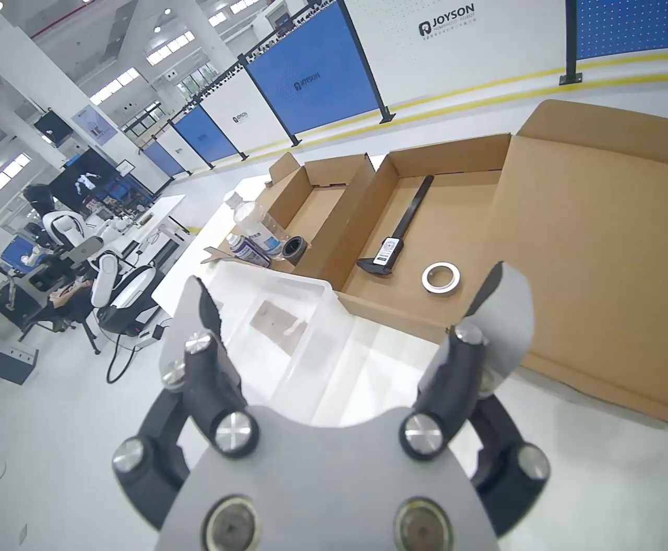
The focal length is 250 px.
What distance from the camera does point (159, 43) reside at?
4.618 m

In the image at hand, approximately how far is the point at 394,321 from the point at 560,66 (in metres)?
2.399

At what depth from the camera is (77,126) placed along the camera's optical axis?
447.6cm

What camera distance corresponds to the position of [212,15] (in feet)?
12.798

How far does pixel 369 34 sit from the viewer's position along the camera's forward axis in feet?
6.453

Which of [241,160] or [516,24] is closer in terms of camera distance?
[516,24]

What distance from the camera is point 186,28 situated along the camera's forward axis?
167.31 inches

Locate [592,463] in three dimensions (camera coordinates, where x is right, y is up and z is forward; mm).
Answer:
(221, -169, 188)

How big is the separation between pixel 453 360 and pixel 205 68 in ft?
21.642

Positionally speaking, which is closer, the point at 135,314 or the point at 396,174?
the point at 396,174

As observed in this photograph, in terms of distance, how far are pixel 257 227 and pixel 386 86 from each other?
248.3 centimetres

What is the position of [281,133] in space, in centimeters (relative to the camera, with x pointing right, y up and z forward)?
(-75.4, 191.6, 355.3)

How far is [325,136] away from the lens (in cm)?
303.2

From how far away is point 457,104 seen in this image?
1.980 meters

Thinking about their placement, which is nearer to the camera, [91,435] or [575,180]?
[575,180]

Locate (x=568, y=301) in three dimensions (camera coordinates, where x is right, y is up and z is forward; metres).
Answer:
(0.229, -0.035, 0.233)

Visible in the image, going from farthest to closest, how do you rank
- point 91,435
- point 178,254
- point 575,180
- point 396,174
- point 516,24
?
point 178,254 → point 91,435 → point 516,24 → point 396,174 → point 575,180

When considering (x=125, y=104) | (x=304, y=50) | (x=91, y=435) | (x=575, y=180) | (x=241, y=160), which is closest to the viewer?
(x=575, y=180)

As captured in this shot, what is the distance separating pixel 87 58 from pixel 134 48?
0.891 m

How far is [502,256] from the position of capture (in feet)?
0.889

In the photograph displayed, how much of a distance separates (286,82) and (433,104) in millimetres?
1670

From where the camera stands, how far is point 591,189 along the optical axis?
0.280 meters

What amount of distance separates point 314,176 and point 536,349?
0.594 metres
